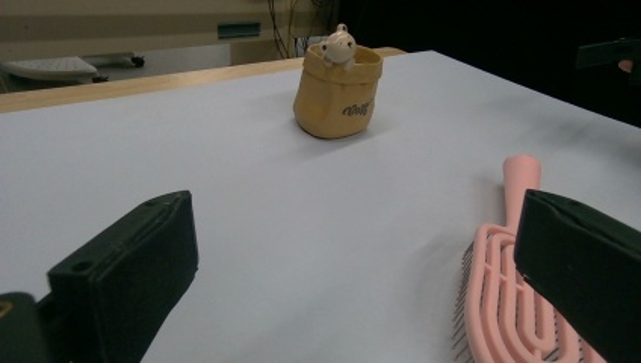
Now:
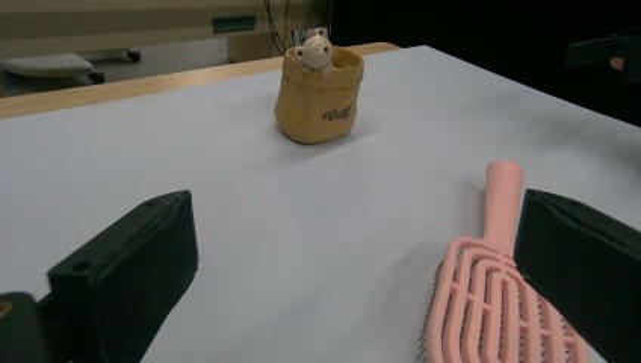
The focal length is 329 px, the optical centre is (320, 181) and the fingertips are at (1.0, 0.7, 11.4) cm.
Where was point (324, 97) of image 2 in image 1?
[345, 92]
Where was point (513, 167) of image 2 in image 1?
[531, 160]
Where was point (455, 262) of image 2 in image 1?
[485, 245]
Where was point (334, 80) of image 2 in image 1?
[356, 76]
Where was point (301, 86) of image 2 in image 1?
[323, 81]
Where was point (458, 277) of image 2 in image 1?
[490, 259]
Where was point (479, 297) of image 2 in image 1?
[511, 278]
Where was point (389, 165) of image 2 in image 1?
[407, 160]
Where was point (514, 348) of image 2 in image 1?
[550, 326]
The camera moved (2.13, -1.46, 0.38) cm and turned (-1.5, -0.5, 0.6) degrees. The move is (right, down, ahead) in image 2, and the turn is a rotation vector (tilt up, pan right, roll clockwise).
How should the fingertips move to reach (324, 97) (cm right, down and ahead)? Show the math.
In image 1: (345, 92)
Lens distortion: small
Without the rotation = (345, 92) rotated by (1.5, 0.5, -0.6) degrees = (347, 82)
Shift in x = 347 - 324 = 23 px
Pixels from centre = 347 - 320 = 27 px
Depth = (focal length × move right - pixels from centre × move ahead) / shift = (329 × 2.13 - 27 × 0.38) / 23 = (700.77 - 10.26) / 23 = 690.51 / 23 = 30.0 cm
Right of the camera = (x - centre x) × depth / focal length = (324 - 320) × 30.0 / 329 = 0.4 cm
Down from the camera = (y - centre y) × depth / focal length = (97 - 181) × 30.0 / 329 = -7.7 cm
From the fingertips = (right, down, depth) - fingertips = (0.4, -7.7, 30.0) - (1.0, 0.7, 11.4) = (-0.6, -8.4, 18.6) cm
Between the fingers? no
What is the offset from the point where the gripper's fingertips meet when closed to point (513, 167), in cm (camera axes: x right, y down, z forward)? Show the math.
In image 1: (531, 160)
Lens distortion: small
Without the rotation = (531, 160) rotated by (1.5, 0.5, -0.6) degrees = (535, 149)
Shift in x = 535 - 513 = 22 px
Pixels from centre = 535 - 320 = 215 px
Depth = (focal length × move right - pixels from centre × move ahead) / shift = (329 × 2.13 - 215 × 0.38) / 22 = (700.77 - 81.7) / 22 = 619.07 / 22 = 28.1 cm
Right of the camera = (x - centre x) × depth / focal length = (513 - 320) × 28.1 / 329 = 16.5 cm
Down from the camera = (y - centre y) × depth / focal length = (167 - 181) × 28.1 / 329 = -1.2 cm
From the fingertips = (right, down, depth) - fingertips = (16.5, -1.2, 28.1) - (1.0, 0.7, 11.4) = (15.5, -1.9, 16.7) cm
Between the fingers? no
